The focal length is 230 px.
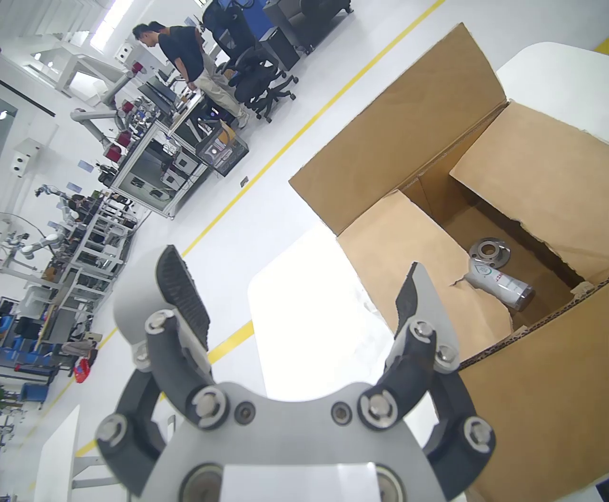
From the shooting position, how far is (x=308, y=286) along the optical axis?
22.88 inches

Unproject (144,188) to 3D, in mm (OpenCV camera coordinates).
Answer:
(-2125, -914, 3104)

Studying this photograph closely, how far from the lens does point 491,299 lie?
0.216 meters

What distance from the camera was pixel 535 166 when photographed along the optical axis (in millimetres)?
247

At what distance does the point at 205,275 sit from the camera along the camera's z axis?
215.8 cm

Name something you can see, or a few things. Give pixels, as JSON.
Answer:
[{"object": "bottle", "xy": [499, 285]}]

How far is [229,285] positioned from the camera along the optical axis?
1.855 metres

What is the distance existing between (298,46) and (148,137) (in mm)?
2278

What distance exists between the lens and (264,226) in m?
1.888

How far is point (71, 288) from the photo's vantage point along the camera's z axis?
390.5cm

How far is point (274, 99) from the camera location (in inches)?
109.65

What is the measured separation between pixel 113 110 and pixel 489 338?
164.64 inches

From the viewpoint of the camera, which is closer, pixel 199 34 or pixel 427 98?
pixel 427 98

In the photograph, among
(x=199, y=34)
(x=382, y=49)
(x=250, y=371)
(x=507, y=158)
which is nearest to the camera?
(x=507, y=158)

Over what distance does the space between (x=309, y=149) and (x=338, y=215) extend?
177.9cm

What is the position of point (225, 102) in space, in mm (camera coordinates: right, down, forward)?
(-933, -1992, 2936)

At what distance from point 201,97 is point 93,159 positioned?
4.662 meters

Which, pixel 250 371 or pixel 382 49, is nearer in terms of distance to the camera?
pixel 250 371
